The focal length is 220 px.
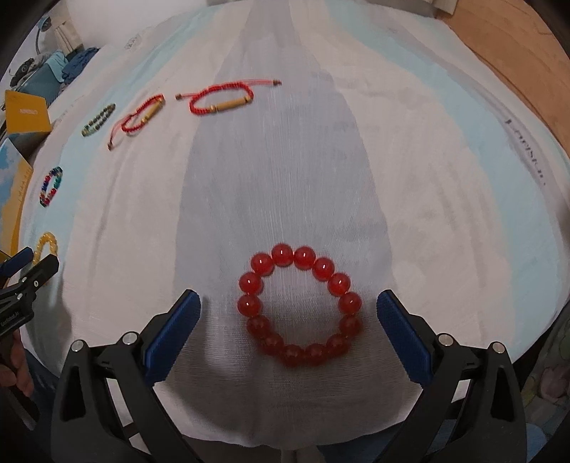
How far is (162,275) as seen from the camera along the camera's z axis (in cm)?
12.6

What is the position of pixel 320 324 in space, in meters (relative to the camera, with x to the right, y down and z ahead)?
(0.017, 0.053, 0.118)

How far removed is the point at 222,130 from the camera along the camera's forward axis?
0.572ft

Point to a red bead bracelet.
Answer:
[281,255]

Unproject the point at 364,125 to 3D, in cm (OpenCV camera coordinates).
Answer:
(6.9, -10.0, 18.1)

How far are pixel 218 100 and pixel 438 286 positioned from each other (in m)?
0.261

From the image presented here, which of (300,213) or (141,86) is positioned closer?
(300,213)

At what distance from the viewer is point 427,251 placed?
0.134 meters

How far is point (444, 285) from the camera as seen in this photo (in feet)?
0.408

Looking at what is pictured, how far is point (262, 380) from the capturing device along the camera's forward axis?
104 mm

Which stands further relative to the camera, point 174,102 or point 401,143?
point 174,102

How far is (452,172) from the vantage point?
16.3cm

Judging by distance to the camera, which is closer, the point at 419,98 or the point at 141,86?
the point at 419,98

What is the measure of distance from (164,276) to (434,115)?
1.050ft

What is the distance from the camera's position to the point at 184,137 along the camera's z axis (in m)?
0.172

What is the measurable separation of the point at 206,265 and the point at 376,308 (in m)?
0.107

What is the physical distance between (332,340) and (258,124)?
179mm

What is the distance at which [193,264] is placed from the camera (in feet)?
0.427
